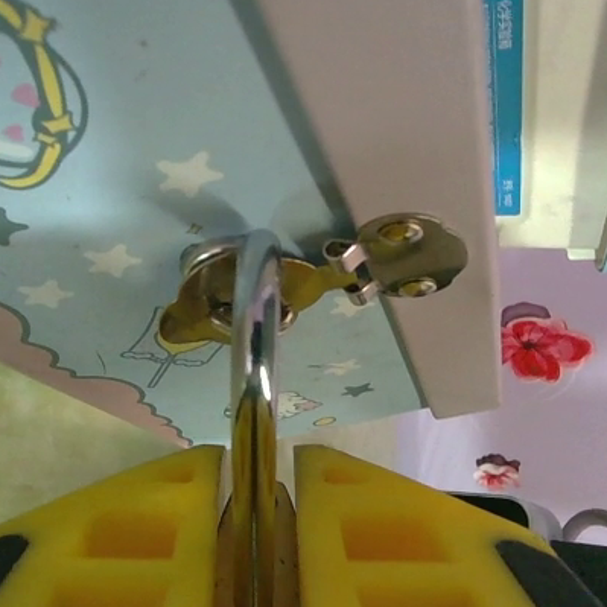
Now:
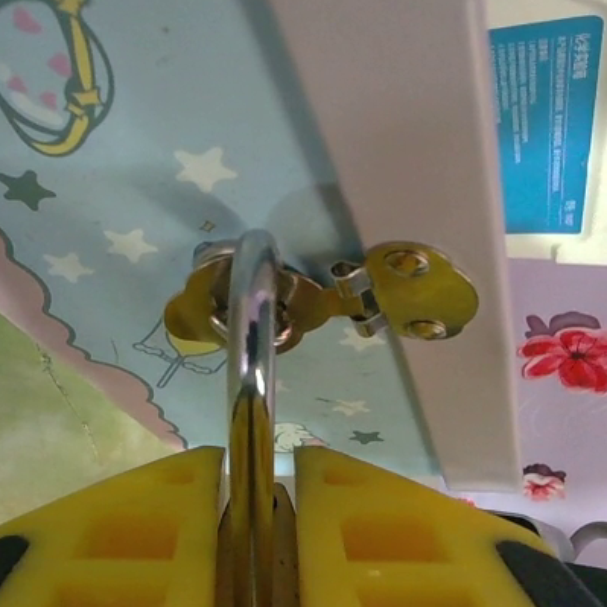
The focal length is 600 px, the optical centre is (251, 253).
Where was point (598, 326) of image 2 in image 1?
[548, 315]
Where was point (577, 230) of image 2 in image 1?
[516, 211]
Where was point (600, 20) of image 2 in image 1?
out of view
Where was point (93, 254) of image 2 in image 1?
moved
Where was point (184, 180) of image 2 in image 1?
moved
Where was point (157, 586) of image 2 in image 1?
on the gripper
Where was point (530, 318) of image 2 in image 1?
hidden
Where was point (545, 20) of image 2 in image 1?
out of view
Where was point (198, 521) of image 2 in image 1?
on the gripper
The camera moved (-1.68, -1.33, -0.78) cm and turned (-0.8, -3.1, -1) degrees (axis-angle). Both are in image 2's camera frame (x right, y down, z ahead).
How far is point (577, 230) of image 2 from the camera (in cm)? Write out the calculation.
Match in image 1: (516, 211)
Lens distortion: small
Without the rotation = (516, 211) rotated by (0.8, 3.1, 1) degrees = (557, 206)
Shift in y = 206 − 230 = -24 px
Pixels from centre = 206 − 253 = -47 px
Depth = (focal length × move down − pixels from centre × move ahead) ÷ shift = (600 × (-1.33) − (-47) × (-0.78)) ÷ (-24) = (-798 − 36.66) ÷ (-24) = -834.66 ÷ (-24) = 34.8 cm
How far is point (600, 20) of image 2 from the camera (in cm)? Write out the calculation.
Match in image 1: out of view, so can't triangulate
Depth ≈ 21.6 cm
